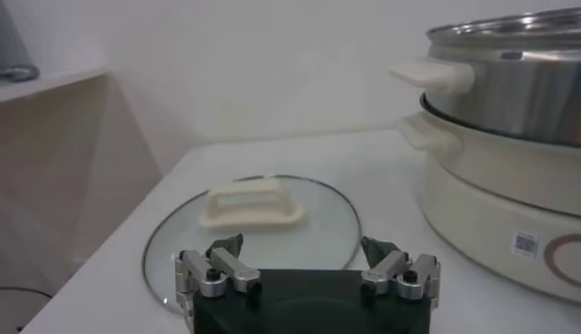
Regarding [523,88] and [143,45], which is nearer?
[523,88]

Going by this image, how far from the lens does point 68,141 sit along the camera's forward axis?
751 millimetres

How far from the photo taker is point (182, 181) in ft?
1.852

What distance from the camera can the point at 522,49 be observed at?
20.2 cm

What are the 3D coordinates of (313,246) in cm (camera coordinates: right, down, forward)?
(2.6, 9.4, 36.3)

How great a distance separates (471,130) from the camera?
24.8cm

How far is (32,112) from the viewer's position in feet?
2.374

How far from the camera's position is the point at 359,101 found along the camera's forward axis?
642 millimetres

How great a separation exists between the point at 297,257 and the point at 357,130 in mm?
397

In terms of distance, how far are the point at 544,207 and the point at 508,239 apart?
4.2 centimetres

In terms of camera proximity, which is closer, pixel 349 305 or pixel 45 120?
pixel 349 305

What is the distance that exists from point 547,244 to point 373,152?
339mm

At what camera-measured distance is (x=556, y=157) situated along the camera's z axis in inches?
8.26

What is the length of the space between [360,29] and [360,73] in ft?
0.277

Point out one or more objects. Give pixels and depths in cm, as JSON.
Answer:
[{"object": "steamer", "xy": [508, 118], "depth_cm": 22.3}]

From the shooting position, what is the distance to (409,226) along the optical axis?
1.219ft

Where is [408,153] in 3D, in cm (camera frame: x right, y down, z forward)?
(21.2, -2.7, 54.1)

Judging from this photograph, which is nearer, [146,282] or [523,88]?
[523,88]
